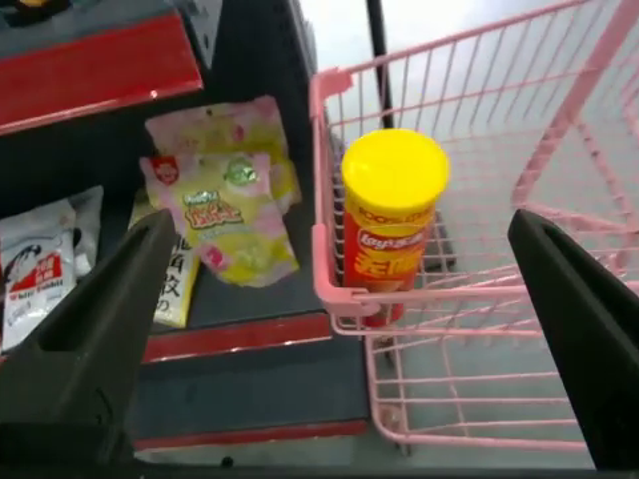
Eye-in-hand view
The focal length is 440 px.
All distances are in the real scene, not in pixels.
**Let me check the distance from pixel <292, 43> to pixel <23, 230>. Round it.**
Straight line: 21in.

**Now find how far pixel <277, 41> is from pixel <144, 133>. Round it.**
I'd say 11in.

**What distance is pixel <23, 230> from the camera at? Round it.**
Pixel <23, 230> sits about 28in away.

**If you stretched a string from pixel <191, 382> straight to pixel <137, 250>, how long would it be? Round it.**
It comes to 39in.

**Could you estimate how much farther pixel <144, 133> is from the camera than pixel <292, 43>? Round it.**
5in more distance.

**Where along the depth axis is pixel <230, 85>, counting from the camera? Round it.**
About 25in from the camera.

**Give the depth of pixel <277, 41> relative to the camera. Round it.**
About 22in.

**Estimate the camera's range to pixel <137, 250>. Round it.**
It's roughly 4in from the lens.

